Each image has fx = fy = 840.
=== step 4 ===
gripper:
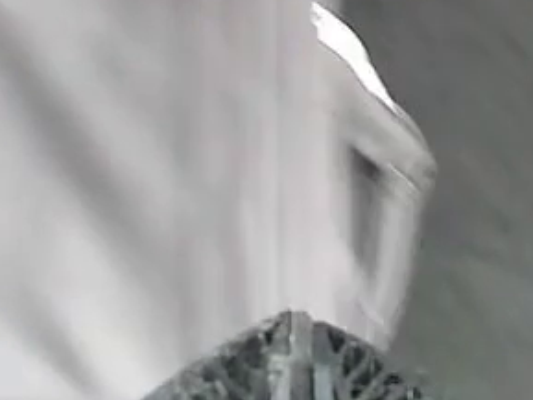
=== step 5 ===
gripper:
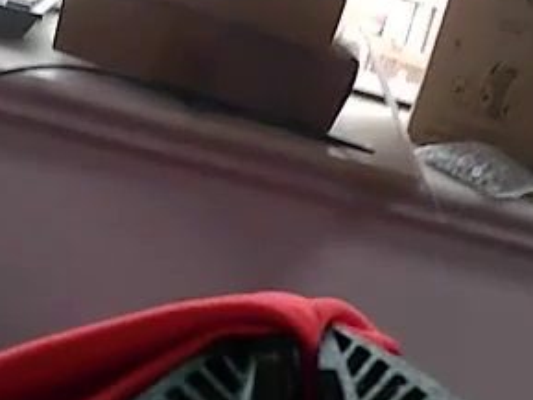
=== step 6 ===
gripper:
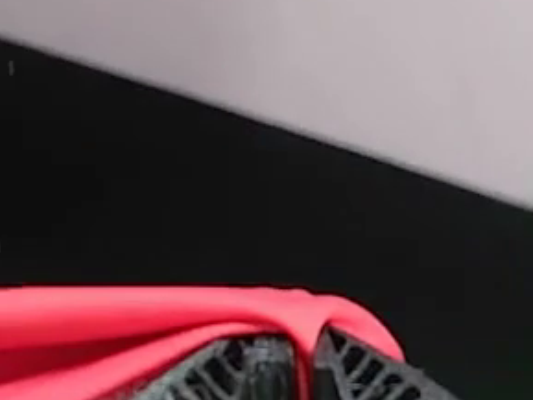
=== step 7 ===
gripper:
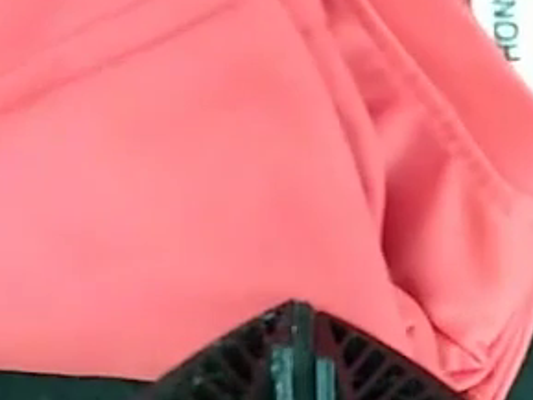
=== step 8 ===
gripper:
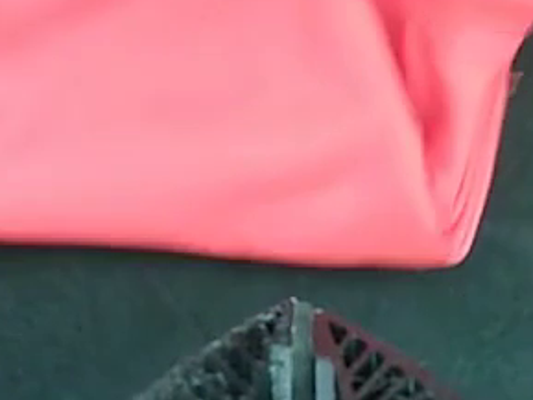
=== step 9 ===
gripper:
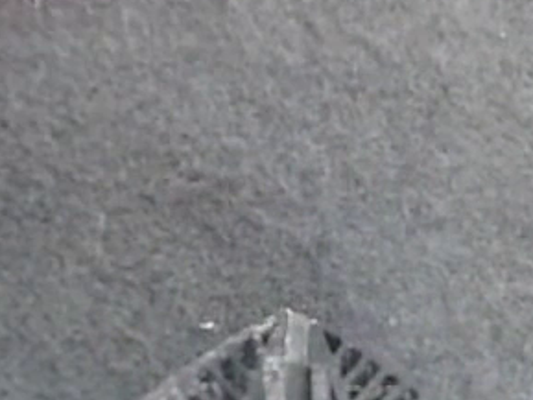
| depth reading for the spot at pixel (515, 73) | 12 centimeters |
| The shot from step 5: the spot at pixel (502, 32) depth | 59 centimeters |
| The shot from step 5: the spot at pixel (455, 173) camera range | 59 centimeters |
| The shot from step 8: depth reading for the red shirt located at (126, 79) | 19 centimeters |
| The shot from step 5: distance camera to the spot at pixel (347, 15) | 59 centimeters |
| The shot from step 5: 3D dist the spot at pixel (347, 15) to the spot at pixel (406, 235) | 16 centimeters |
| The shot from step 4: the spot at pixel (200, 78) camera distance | 22 centimeters |
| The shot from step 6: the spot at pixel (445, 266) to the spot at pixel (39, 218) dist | 18 centimeters |
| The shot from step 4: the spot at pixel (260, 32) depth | 21 centimeters |
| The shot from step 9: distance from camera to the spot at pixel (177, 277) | 12 centimeters |
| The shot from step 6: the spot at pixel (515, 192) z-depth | 43 centimeters |
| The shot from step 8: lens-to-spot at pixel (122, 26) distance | 19 centimeters |
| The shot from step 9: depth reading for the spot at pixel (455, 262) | 12 centimeters |
